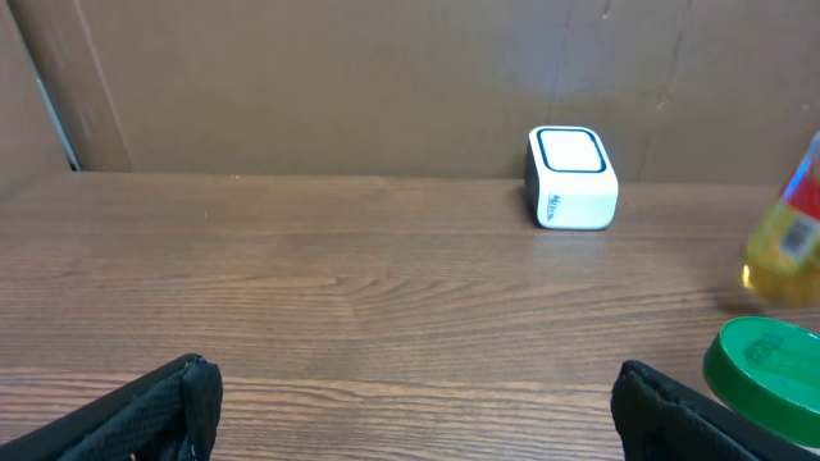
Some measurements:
From the fingertips, the nearer of the ridged green plastic lid at <761, 360> and the white barcode scanner at <570, 179> is the ridged green plastic lid.
